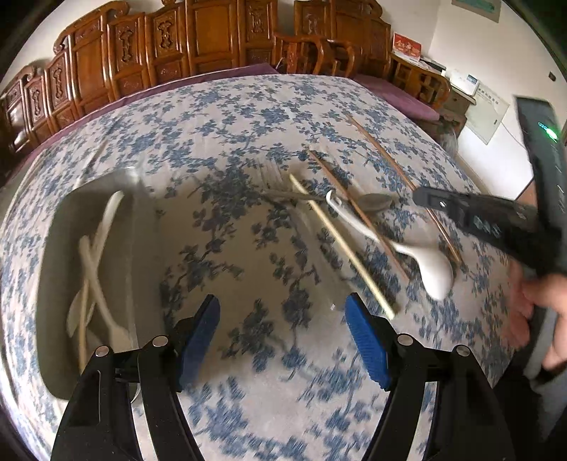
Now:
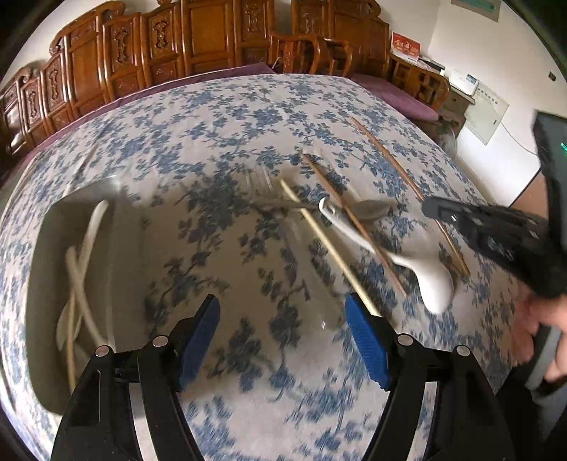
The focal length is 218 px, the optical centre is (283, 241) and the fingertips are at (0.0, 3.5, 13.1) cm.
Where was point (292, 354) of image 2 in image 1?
[303, 334]
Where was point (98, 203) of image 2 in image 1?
[113, 193]
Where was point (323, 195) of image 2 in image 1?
[330, 188]
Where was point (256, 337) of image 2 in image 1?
[269, 318]
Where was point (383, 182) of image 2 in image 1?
[385, 178]
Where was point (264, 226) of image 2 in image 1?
[276, 216]
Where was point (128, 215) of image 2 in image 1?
[143, 205]
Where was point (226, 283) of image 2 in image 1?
[240, 268]
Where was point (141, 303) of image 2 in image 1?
[156, 287]
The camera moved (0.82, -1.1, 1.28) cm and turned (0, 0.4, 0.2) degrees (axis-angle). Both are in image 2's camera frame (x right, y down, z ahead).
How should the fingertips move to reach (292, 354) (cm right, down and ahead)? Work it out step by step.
Match in image 1: (303, 334)
Lens distortion: too large to triangulate
Depth by eye ≈ 14.6 cm
Right of the camera ≈ 0.7 cm
Down from the camera ≈ 8.4 cm
From the fingertips = (right, down, depth) - fingertips = (0.7, 8.4, 14.6) - (0.0, 3.5, 13.1) = (0.7, 4.9, 1.5) cm
Would the fingertips close on that exact spot? no
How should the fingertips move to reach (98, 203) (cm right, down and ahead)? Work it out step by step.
Match in image 1: (113, 193)
Lens distortion: too large to triangulate
Depth by eye ≈ 16.8 cm
Right of the camera ≈ -19.7 cm
Down from the camera ≈ -4.0 cm
From the fingertips = (right, down, depth) - fingertips = (-19.7, -4.0, 16.8) - (0.0, 3.5, 13.1) = (-19.7, -7.5, 3.7) cm
Would the fingertips close on that exact spot? no
